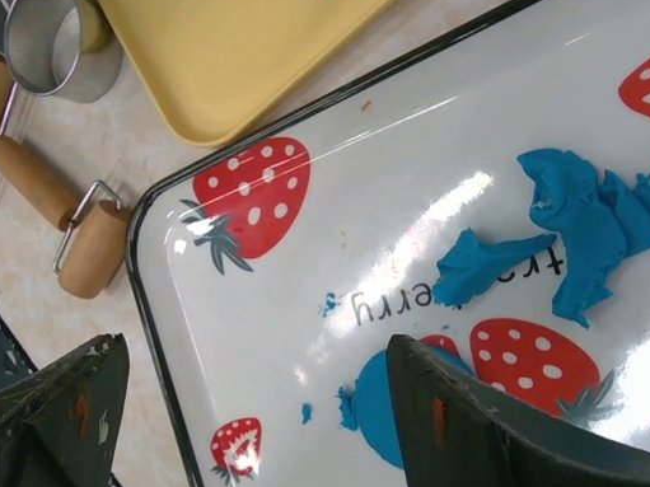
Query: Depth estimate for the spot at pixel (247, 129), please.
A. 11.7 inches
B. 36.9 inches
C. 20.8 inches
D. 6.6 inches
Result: A. 11.7 inches
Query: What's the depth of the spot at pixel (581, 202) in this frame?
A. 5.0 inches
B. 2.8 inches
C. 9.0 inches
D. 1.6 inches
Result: C. 9.0 inches
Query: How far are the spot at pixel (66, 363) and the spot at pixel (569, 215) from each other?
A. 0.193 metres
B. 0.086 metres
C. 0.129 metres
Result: A. 0.193 metres
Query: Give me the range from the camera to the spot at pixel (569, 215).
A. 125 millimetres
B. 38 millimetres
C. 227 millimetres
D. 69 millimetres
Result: C. 227 millimetres
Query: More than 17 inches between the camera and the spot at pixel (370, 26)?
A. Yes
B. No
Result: B. No
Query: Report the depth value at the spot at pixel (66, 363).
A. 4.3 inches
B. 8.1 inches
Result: A. 4.3 inches
